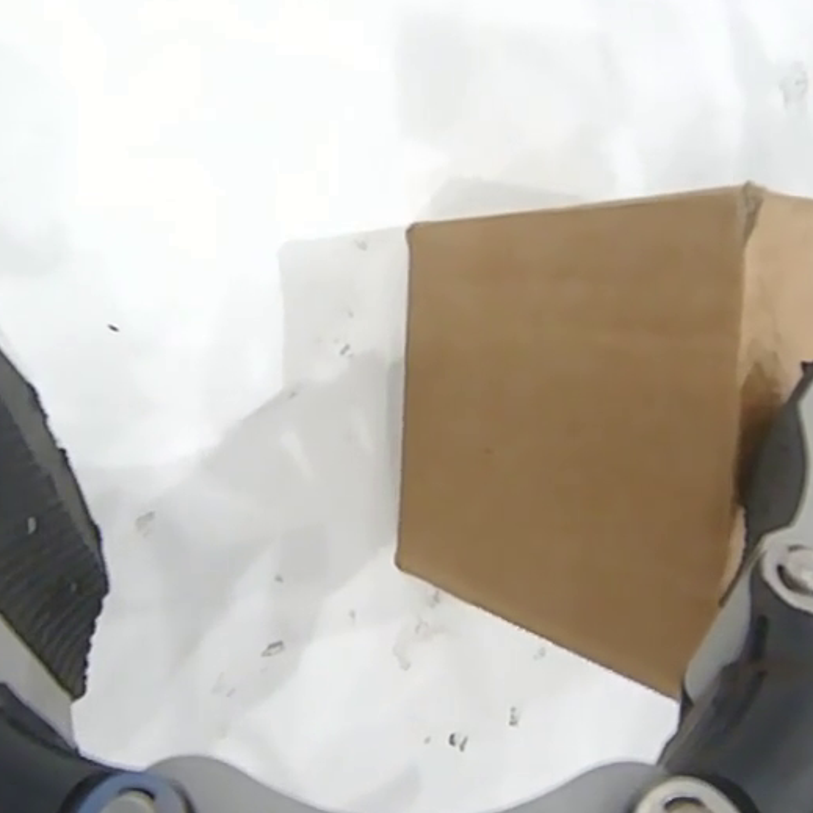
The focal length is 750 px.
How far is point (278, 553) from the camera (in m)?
0.156
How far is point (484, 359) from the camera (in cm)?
15.2
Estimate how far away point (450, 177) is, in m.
0.179
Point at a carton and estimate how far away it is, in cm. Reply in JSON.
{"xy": [570, 436], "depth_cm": 13.4}
